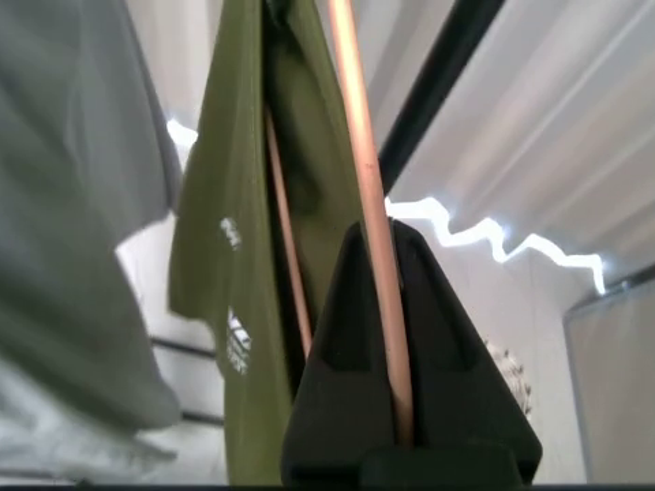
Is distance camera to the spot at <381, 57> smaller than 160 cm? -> Yes.
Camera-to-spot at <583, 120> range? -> Approximately 105.4 cm.
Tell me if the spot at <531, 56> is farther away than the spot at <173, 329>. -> No.
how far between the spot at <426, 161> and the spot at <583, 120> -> Approximately 42.1 cm.
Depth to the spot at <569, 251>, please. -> Approximately 150.5 cm.
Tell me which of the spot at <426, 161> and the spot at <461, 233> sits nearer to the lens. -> The spot at <426, 161>.
